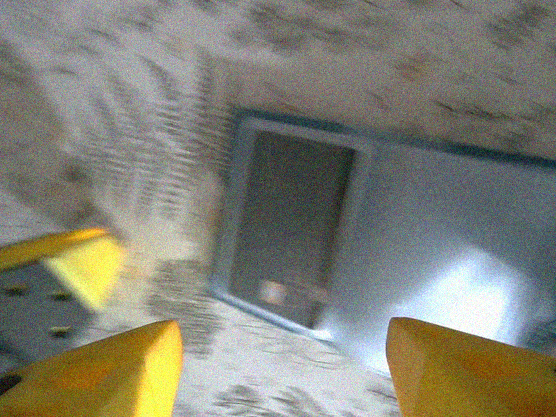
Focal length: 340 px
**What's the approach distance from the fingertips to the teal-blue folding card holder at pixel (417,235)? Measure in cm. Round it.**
About 5 cm.

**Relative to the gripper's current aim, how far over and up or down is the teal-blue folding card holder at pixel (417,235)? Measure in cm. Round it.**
5 cm right / 0 cm up.

